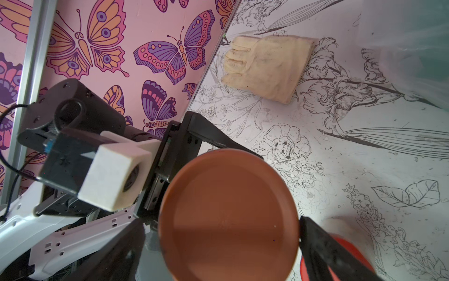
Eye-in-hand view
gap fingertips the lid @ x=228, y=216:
0.5 inches.
